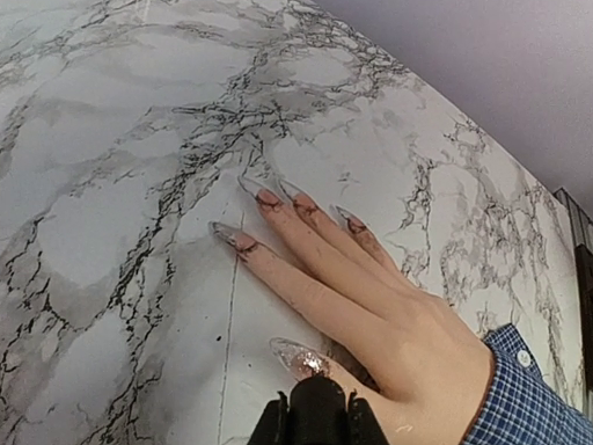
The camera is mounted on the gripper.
depth to the black brush cap at (317, 429) (centimeters) = 7.8
further back: pixel (181, 114) or the index nail at (234, 238) = pixel (181, 114)
pixel (468, 224)/pixel (445, 343) farther from lens = pixel (468, 224)
pixel (171, 159) camera distance (centimeters) = 20.0
distance from camera to pixel (315, 196) (centimeters) = 23.1
depth at pixel (41, 248) (centimeters) = 14.2
range the index nail at (234, 238) to pixel (181, 114) (centimeters) = 9.4
